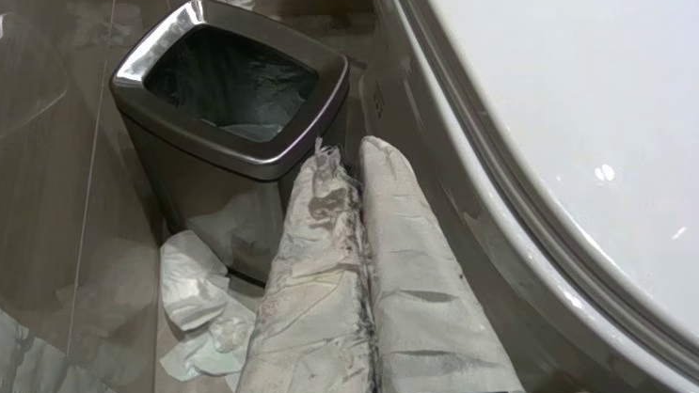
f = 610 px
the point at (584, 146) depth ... 16 inches
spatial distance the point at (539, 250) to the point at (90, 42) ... 20 inches
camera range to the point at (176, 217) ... 31 inches
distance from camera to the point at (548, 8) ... 18 inches
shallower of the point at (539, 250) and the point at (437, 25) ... the point at (539, 250)
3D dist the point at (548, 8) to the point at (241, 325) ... 20 inches
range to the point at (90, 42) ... 25 inches
